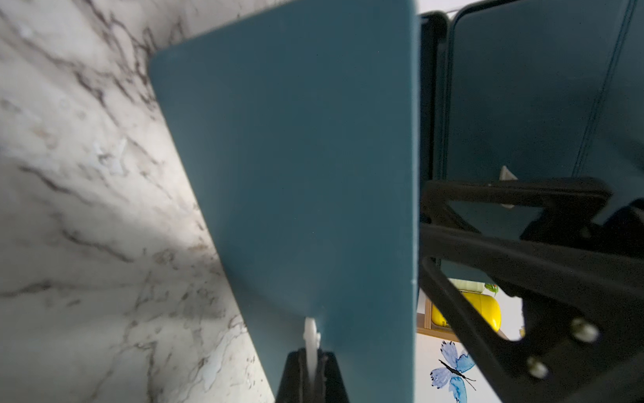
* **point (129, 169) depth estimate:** 67mm
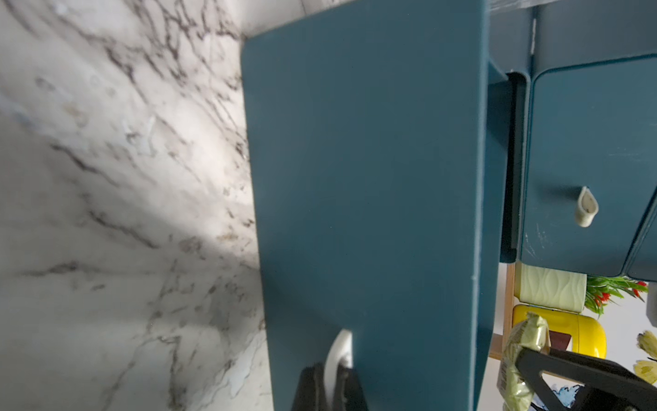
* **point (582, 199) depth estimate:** 184mm
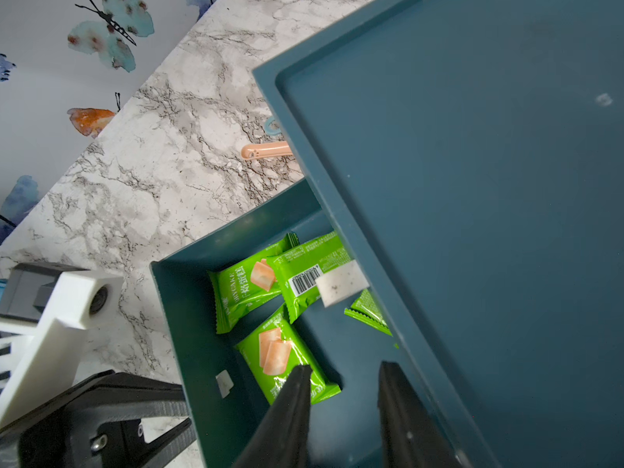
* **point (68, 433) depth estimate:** 162mm
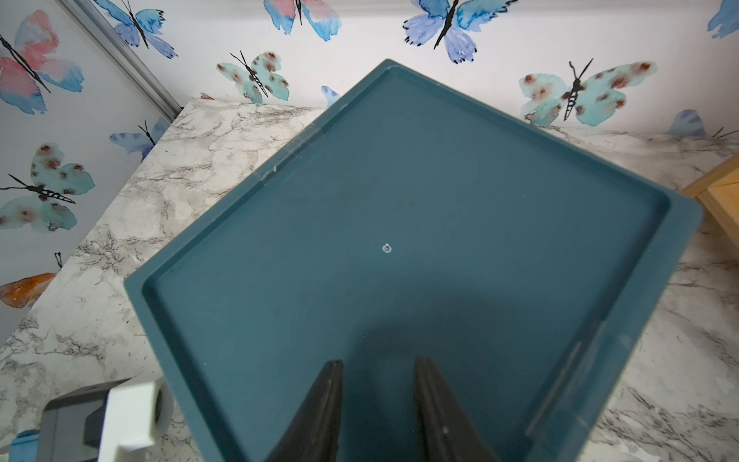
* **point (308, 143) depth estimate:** 158mm
